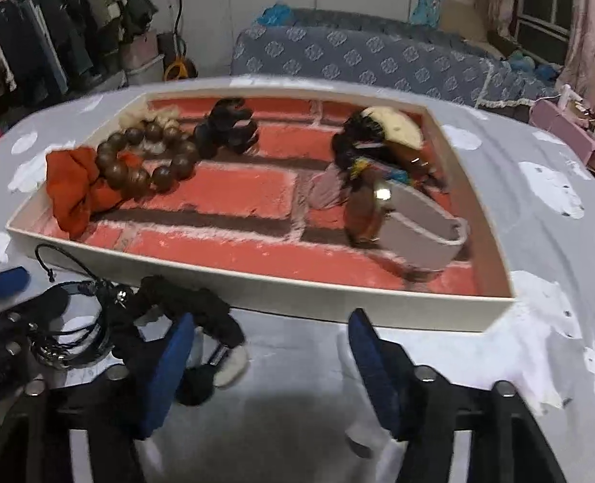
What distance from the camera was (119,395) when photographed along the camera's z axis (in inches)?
2.34

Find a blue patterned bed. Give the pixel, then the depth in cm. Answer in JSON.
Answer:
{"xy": [365, 55], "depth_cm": 113.8}

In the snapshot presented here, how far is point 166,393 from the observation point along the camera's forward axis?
75 millimetres

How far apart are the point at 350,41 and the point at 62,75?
155.5 centimetres

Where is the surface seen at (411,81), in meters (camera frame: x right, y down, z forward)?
(0.561, -0.758, 1.203)

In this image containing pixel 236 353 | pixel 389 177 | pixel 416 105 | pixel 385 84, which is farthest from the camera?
pixel 385 84

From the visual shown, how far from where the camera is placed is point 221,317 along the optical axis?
0.423ft

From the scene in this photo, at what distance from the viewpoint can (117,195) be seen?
193mm

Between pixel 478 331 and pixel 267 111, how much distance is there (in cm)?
28.3

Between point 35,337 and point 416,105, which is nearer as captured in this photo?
point 35,337

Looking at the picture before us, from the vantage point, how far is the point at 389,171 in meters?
0.189

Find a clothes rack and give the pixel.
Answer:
(8, 44)

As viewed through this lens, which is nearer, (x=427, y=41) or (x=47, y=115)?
(x=47, y=115)

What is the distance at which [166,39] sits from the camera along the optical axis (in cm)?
228.7

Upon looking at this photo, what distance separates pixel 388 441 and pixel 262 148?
23.6 centimetres

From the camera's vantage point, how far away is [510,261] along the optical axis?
173 mm

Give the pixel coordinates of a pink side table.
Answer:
[590, 138]

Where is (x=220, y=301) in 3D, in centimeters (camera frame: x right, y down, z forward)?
(-3.6, 2.8, 13.4)

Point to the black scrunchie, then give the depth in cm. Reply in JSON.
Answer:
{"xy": [190, 305], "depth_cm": 12.9}

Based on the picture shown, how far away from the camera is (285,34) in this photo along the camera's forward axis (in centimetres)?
108.5

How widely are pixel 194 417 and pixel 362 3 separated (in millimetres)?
3483

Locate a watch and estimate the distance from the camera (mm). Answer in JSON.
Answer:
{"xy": [407, 222], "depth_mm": 147}
